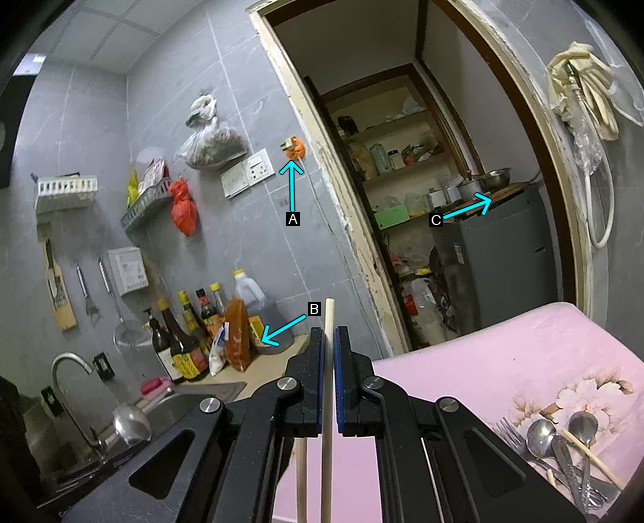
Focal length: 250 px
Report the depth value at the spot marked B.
64.7 cm, roughly.

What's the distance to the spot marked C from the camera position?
85.3 cm or so.

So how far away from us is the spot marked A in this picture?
62.0 cm or so.

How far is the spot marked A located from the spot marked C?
I'd say 82.9 cm.

